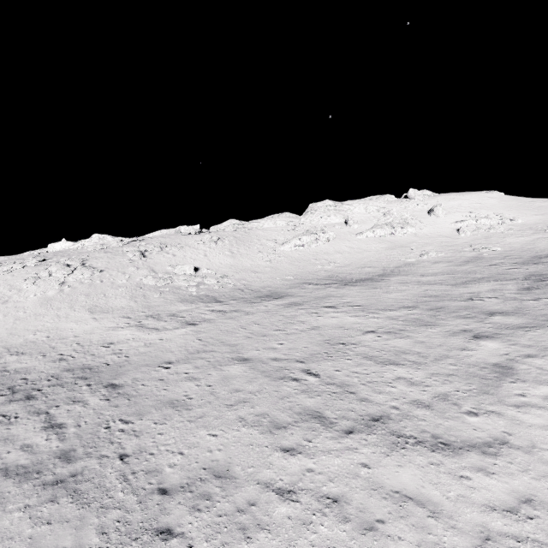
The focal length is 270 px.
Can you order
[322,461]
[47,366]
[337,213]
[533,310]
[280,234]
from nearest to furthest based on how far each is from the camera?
[322,461]
[47,366]
[533,310]
[280,234]
[337,213]

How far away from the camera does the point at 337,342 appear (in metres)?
16.8

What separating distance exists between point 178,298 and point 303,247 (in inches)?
1029

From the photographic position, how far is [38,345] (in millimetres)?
20250

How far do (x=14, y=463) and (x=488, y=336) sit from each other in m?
22.4

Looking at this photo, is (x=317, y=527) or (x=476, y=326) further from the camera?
(x=476, y=326)

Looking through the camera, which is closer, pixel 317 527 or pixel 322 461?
pixel 317 527

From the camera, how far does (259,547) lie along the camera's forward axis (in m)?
6.65

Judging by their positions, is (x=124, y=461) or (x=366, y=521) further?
(x=124, y=461)

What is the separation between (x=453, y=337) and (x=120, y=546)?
17.3 meters

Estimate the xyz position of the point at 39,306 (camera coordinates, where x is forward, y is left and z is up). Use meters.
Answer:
(26.52, 22.66, -3.19)

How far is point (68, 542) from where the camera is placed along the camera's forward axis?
685 cm

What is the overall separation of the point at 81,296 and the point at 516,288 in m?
40.2

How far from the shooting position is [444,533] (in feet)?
22.3

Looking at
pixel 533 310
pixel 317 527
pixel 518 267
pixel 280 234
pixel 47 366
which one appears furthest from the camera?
pixel 280 234

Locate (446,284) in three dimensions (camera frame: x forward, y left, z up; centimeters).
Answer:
(2620, -1650, -102)

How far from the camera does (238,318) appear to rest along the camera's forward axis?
22516 millimetres

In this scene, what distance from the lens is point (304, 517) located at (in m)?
7.30

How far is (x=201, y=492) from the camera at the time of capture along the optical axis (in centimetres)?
802

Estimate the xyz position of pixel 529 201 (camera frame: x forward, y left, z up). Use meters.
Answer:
(58.03, -54.13, 15.32)

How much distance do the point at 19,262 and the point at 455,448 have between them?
50.8 m

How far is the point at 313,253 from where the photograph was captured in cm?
4659

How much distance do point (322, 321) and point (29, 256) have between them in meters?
48.5
